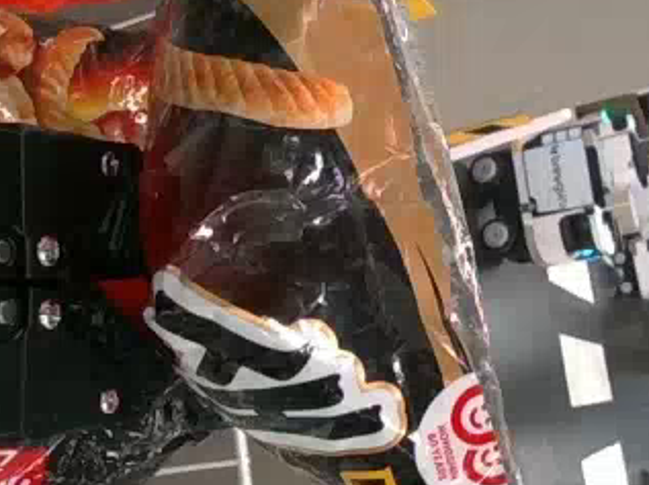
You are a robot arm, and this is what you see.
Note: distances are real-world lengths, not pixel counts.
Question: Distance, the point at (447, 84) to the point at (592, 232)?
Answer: 216 cm

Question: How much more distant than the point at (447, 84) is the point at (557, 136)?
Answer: 197 cm

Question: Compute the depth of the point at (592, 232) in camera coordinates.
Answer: 373 cm

